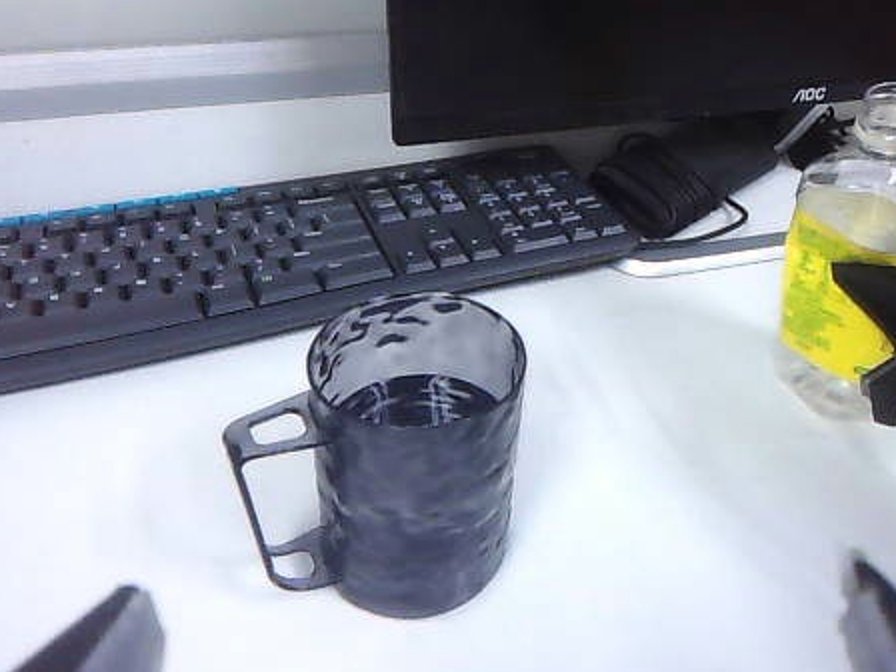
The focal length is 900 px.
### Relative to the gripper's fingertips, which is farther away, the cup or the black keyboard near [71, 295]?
The black keyboard

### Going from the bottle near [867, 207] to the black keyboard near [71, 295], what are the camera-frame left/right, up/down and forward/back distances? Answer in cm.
38.0 cm to the left, then 4.2 cm down, then 3.9 cm forward

